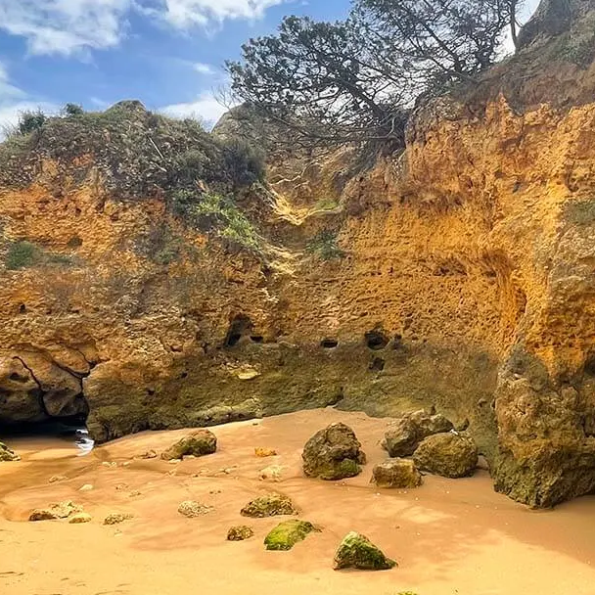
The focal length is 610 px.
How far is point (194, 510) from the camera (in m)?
6.461
